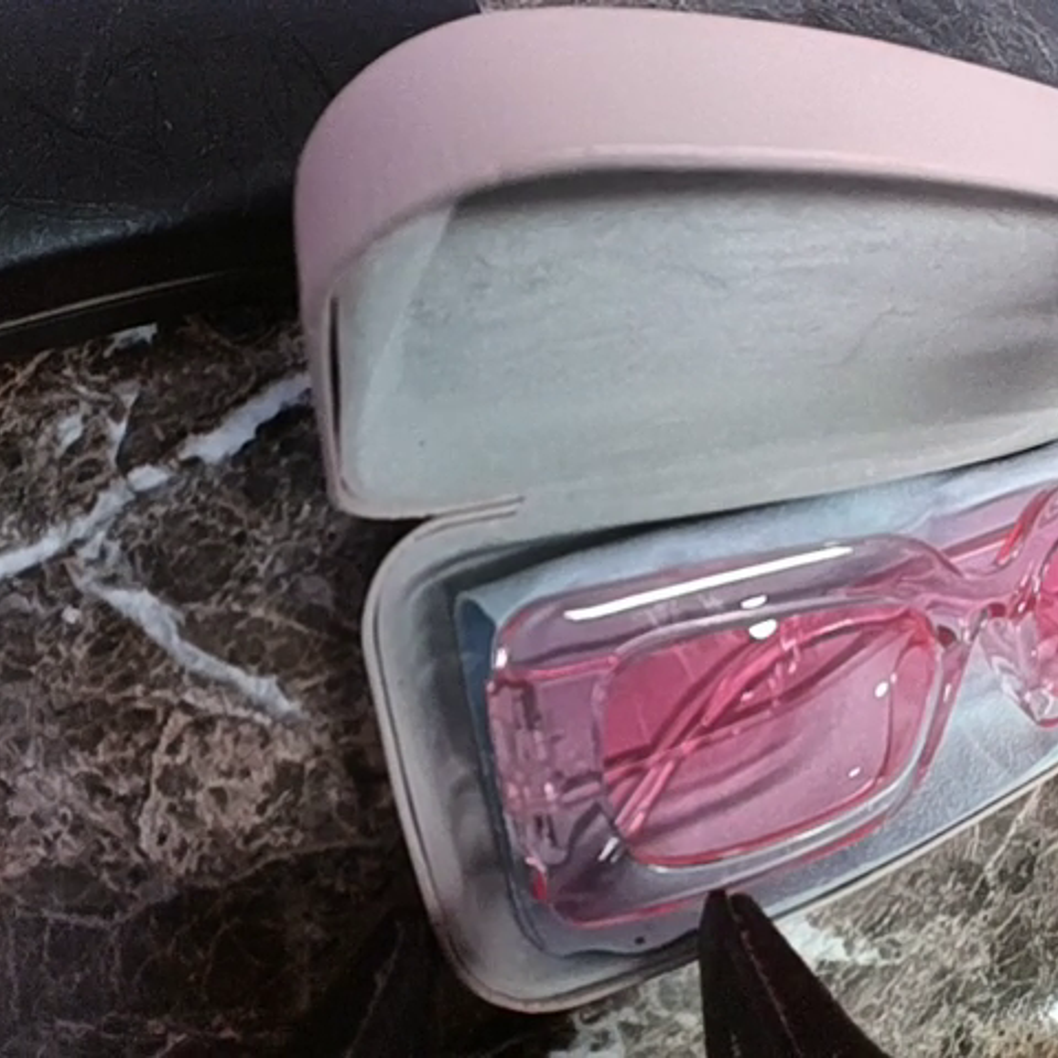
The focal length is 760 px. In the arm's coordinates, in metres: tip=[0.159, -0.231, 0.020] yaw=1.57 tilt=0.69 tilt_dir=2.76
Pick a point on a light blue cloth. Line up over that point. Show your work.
Light blue cloth: pixel (468, 629)
Going straight down, the gripper lands at: (572, 933)
Error right in the image: about -0.014 m
Error up in the image: about 0.041 m
Image right, in the arm's axes = (cos(yaw), sin(yaw)) = (cos(1.57), sin(1.57)) = (0.001, 1.000)
Image up, in the arm's axes = (-sin(yaw), cos(yaw)) = (-1.000, 0.001)
Move = error right * image right + error up * image up = -0.014 * (0.001, 1.000) + 0.041 * (-1.000, 0.001) = (-0.041, -0.014) m
Target = tip + move = (0.159, -0.231) + (-0.041, -0.014) = (0.118, -0.245) m
Length of the move = sqrt((-0.041)^2 + (-0.014)^2) = 0.043 m
Lined up before the move (within 0.02 m)? 0.043 >= 0.02, so no
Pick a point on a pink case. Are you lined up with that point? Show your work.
Pink case: pixel (408, 816)
Going straight down, the gripper lands at: (572, 933)
Error right in the image: about -0.022 m
Error up in the image: about 0.018 m
Image right, in the arm's axes = (cos(yaw), sin(yaw)) = (cos(1.57), sin(1.57)) = (0.001, 1.000)
Image up, in the arm's axes = (-sin(yaw), cos(yaw)) = (-1.000, 0.001)
Move = error right * image right + error up * image up = -0.022 * (0.001, 1.000) + 0.018 * (-1.000, 0.001) = (-0.018, -0.022) m
Target = tip + move = (0.159, -0.231) + (-0.018, -0.022) = (0.141, -0.253) m
Length of the move = sqrt((-0.018)^2 + (-0.022)^2) = 0.028 m
Lined up (within 0.02 m)? 0.028 >= 0.02, so no
